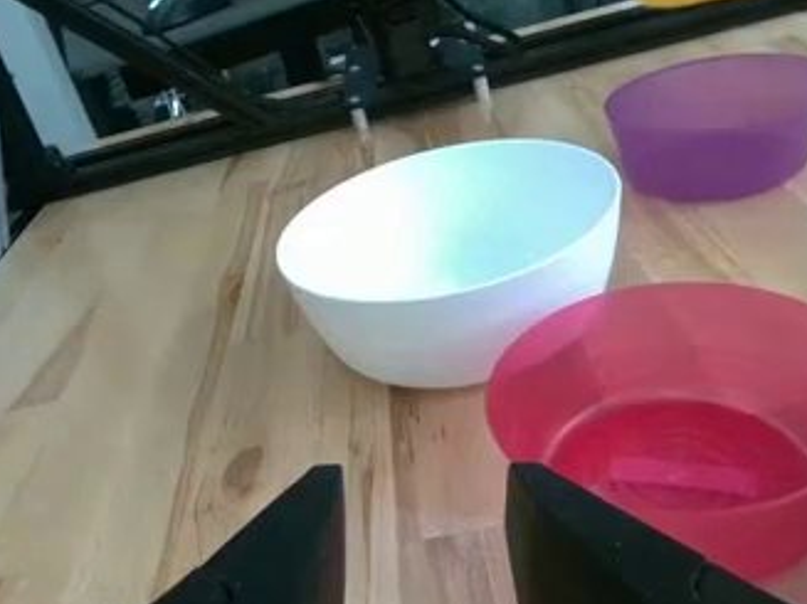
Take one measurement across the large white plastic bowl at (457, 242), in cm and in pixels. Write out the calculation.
Physical size: about 15.1 cm
Edges: (329, 342), (585, 150)
Size in pixels = sqrt((585 - 329)^2 + (342 - 150)^2) = 320 px
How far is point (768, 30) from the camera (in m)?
0.64
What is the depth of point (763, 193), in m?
0.43
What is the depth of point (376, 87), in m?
0.69
